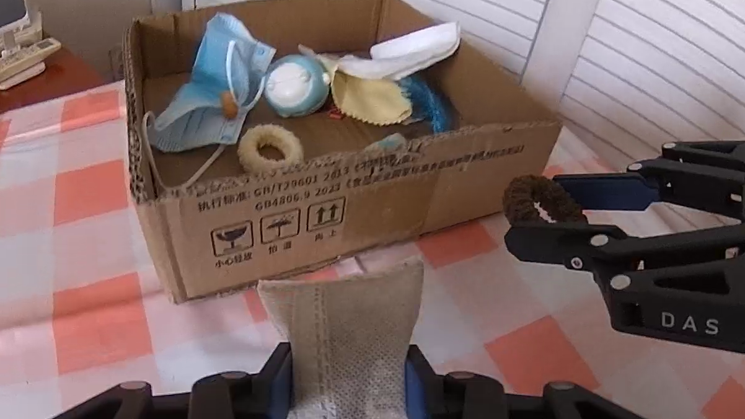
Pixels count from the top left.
Q: To put the cardboard box seen at (329, 225) at the cream scrunchie, which way in the frame must it move? Answer with up or down.
A: up
Q: What 3D move in camera directions (left/right, up/down, forward/back) takes the cardboard box seen at (329, 225) to the position of the blue round toy seen at (297, 83)?
A: left 25 mm; up 99 mm; forward 65 mm
